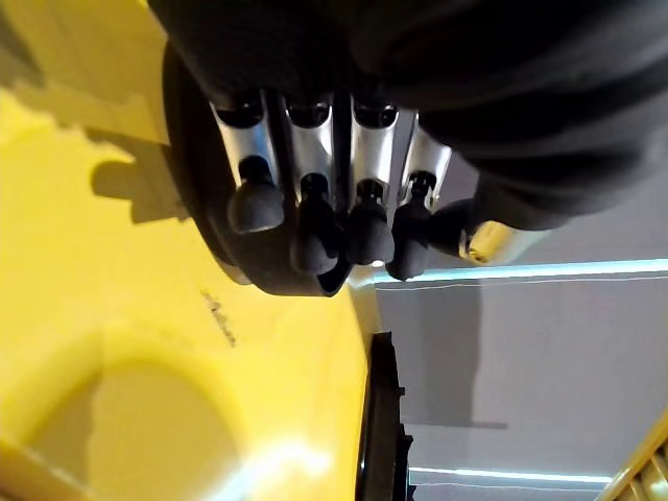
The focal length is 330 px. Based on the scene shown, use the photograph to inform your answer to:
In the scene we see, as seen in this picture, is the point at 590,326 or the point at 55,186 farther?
the point at 590,326

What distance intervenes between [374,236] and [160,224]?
0.08m

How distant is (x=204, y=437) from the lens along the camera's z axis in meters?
0.14

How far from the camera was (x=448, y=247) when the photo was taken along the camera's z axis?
117 mm

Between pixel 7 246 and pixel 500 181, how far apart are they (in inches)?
4.62

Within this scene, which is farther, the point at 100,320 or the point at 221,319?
the point at 221,319

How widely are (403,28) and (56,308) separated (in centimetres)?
10.9

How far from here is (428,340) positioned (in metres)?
1.10

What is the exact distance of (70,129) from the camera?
0.10 metres

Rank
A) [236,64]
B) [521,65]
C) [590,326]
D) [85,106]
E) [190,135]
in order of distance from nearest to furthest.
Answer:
[521,65] < [236,64] < [85,106] < [190,135] < [590,326]

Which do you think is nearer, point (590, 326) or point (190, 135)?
point (190, 135)

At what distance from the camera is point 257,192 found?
0.11 m

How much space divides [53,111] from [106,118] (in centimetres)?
1.8

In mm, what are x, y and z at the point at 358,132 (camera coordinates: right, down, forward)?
(5, -43, 103)

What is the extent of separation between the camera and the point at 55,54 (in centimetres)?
9.3

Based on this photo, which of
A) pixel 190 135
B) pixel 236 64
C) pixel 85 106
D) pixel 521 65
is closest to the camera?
pixel 521 65

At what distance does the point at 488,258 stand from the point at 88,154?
0.13 meters

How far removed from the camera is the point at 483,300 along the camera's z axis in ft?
3.16

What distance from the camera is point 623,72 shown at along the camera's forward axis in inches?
1.69

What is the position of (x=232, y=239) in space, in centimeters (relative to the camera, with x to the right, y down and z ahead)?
(-5.1, -1.4, 15.2)

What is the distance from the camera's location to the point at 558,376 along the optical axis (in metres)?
1.02

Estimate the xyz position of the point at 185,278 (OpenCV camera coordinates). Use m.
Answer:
(-0.066, 0.004, 0.138)
